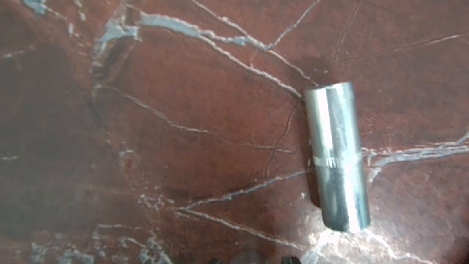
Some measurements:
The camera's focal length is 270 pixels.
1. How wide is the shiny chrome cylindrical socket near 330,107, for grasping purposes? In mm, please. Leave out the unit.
16
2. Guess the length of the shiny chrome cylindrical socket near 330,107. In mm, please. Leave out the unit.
47
